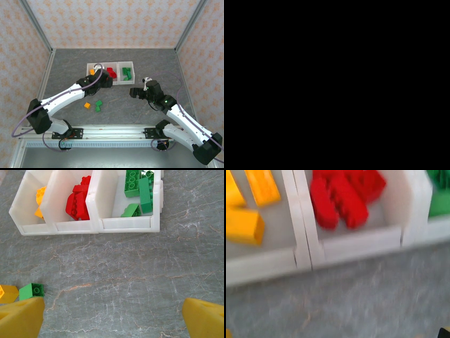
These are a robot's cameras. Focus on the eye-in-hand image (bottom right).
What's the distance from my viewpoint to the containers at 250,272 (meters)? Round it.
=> That's 0.22 m.
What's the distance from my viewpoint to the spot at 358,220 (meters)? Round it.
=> That's 0.25 m.
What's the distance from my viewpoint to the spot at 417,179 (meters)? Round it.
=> That's 0.22 m.
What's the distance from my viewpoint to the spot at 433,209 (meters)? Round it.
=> That's 0.28 m.
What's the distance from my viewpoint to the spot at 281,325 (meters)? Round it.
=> That's 0.24 m.
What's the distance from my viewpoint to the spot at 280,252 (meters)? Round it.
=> That's 0.21 m.
